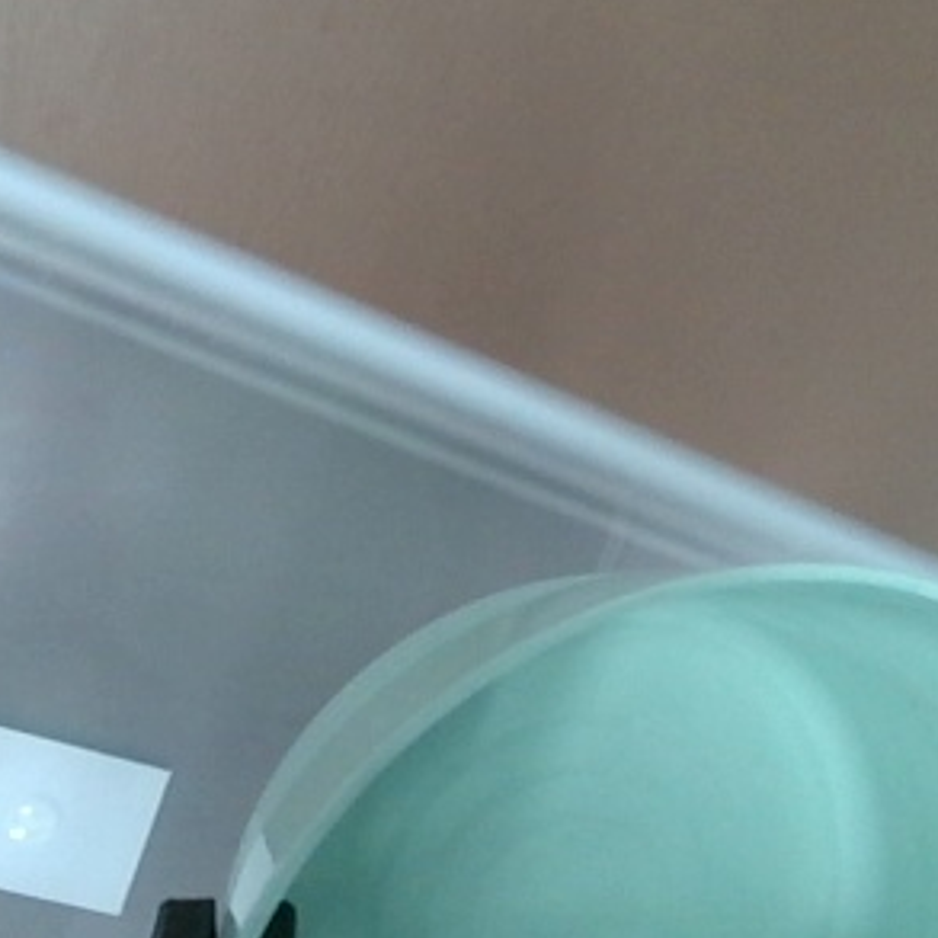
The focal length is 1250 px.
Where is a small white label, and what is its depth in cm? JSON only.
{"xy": [40, 817], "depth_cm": 26.0}
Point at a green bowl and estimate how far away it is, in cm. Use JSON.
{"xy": [798, 865], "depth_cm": 18.0}
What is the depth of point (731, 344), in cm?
27.5
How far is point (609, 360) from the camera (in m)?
0.269
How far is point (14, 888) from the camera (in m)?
0.262
